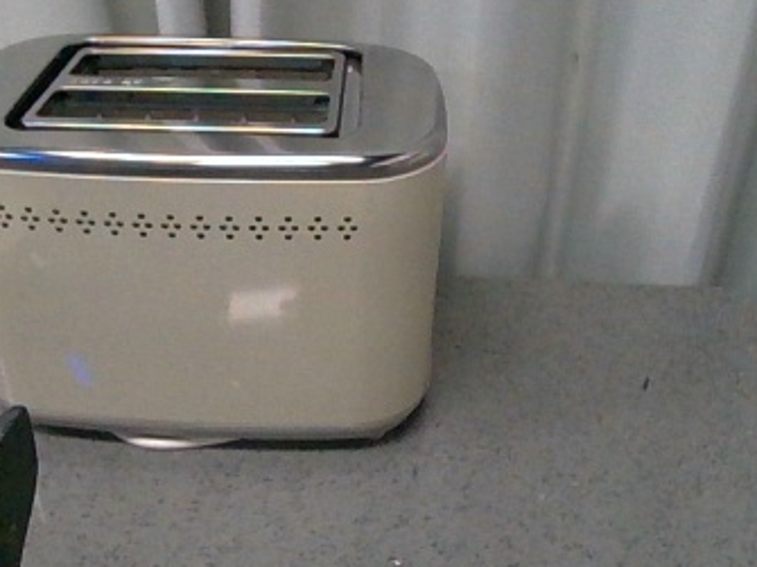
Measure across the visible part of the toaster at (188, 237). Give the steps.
Actual span ≈ 22.2 cm
Opposite edges: (188, 39), (188, 441)
Span in pixels = 441 − 39 = 402 px
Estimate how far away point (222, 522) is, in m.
0.449
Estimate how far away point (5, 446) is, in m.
0.090
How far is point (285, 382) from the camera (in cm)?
45.8
